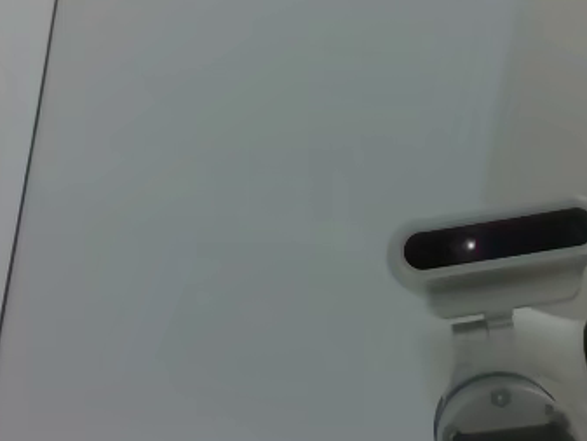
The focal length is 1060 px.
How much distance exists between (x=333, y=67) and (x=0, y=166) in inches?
10.51

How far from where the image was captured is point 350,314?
2.782 feet

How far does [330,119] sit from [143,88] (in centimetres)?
15.0

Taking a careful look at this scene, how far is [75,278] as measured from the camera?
2.815 ft

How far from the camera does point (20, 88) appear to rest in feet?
2.63

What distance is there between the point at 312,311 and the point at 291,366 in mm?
48

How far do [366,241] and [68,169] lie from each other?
24.5cm

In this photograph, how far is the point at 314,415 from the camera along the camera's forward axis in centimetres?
85.3

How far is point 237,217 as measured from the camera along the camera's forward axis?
848 mm

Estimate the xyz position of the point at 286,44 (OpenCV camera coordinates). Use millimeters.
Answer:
(-6, -139, 842)

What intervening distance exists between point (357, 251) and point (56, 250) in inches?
9.56

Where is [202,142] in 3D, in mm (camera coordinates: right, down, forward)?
(-72, -63, 846)

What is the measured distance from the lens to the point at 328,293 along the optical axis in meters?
0.85

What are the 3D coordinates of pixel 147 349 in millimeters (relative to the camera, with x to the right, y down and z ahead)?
(-119, 105, 858)

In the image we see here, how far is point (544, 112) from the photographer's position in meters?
1.65

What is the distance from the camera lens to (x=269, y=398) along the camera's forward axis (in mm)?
854

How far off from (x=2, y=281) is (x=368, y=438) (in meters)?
0.32

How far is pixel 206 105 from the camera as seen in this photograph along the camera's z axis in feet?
2.77
